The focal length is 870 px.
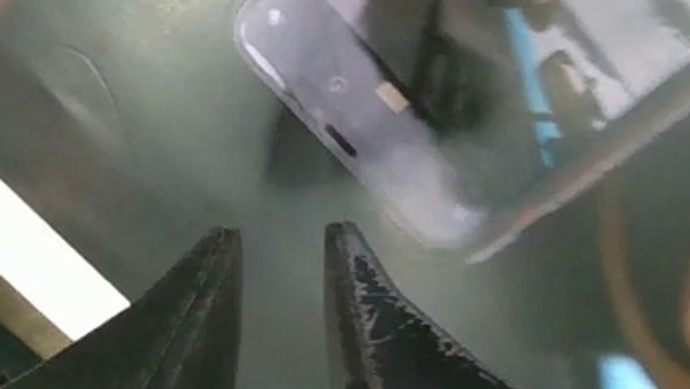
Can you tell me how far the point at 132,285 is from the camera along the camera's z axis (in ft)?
0.622

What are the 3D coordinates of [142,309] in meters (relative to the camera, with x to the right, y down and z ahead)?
(-0.024, 0.013, 0.105)

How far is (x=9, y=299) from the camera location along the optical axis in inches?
7.71

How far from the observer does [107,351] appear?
91 millimetres

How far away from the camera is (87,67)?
163mm

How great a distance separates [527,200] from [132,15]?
8.2 cm

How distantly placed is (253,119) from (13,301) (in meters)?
0.075

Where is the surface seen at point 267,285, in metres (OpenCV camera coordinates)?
(-0.016, 0.018, 0.184)

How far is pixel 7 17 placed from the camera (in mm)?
159

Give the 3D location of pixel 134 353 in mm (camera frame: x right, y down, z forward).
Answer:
(-22, 16, 91)

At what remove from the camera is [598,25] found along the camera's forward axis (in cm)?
14.7

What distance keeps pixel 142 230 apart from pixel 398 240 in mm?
53

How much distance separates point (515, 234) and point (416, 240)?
0.019 m

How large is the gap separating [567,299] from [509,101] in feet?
0.144

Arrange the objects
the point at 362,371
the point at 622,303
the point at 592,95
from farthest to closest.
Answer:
1. the point at 622,303
2. the point at 592,95
3. the point at 362,371

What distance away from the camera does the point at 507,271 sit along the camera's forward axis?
0.172m

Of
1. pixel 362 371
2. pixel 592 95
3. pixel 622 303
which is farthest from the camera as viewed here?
pixel 622 303

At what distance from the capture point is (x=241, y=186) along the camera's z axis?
0.567ft

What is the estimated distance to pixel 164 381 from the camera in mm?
86

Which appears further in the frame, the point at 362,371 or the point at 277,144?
the point at 277,144

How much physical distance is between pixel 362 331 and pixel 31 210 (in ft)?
0.357
